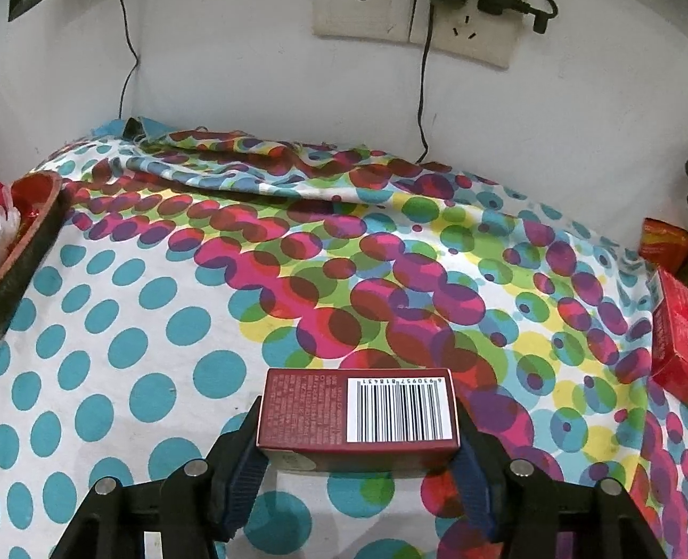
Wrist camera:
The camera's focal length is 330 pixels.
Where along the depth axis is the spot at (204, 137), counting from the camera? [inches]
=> The range from the camera to the spot at (204, 137) is 11.4 inches.
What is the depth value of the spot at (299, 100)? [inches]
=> Seen from the camera, the spot at (299, 100) lies at a depth of 11.3 inches.
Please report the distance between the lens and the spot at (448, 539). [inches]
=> Relative to the camera, the spot at (448, 539) sits at a depth of 3.4 inches.
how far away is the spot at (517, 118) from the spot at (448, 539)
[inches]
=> distance from the spot at (448, 539) to the spot at (517, 118) is roughly 11.7 inches
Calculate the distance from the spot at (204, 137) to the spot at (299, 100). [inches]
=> As the crow flies, the spot at (204, 137) to the spot at (299, 100) is 3.9 inches.
